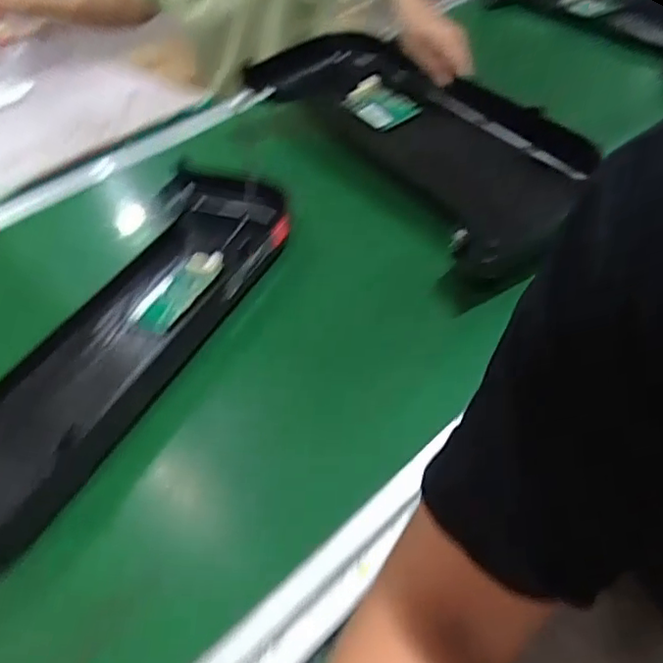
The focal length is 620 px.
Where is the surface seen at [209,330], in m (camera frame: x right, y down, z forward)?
(-0.111, -0.001, 0.562)

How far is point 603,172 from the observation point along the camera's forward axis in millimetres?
227

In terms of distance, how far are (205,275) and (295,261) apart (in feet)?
0.304

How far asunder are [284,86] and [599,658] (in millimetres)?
792

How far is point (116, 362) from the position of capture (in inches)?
21.79

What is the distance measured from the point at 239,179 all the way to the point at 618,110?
71.3 cm

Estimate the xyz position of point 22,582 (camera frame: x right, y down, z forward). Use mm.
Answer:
(-218, 177, 438)

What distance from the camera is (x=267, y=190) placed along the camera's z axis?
69.3 centimetres

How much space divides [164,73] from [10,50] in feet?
4.234

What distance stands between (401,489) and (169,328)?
276mm

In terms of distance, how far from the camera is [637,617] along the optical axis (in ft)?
1.069

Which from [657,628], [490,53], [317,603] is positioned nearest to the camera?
[657,628]

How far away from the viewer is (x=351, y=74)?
0.895 meters

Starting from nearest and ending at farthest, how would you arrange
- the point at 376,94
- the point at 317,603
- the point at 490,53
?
the point at 317,603 → the point at 376,94 → the point at 490,53

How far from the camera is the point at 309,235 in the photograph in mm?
645

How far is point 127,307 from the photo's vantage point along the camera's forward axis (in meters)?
0.603

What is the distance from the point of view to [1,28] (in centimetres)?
115.7

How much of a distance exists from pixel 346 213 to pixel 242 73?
32.9 cm

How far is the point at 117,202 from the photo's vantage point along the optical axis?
2.789 ft

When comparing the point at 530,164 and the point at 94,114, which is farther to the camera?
the point at 94,114

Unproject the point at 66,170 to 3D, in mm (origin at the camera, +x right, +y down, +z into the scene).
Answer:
(-357, -217, 836)

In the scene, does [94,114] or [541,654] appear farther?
[94,114]

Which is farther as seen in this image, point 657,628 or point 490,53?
point 490,53
